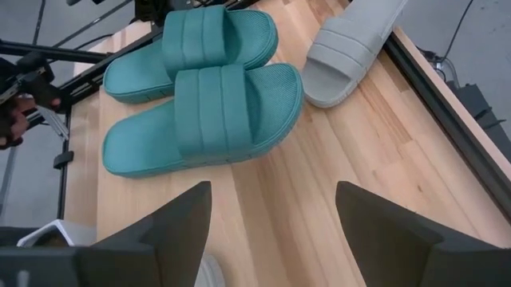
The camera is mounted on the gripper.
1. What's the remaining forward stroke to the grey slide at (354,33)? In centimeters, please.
The axial distance from the jaws to the grey slide at (354,33) is 33.9 cm.
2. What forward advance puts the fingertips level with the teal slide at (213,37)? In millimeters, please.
To be level with the teal slide at (213,37), the gripper must still advance 220 mm.
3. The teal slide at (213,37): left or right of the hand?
The teal slide at (213,37) lies to the gripper's left.
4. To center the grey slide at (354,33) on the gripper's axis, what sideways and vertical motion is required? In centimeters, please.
The alignment correction needed for the grey slide at (354,33) in the gripper frame is 14.5 cm to the right and 7.8 cm up.
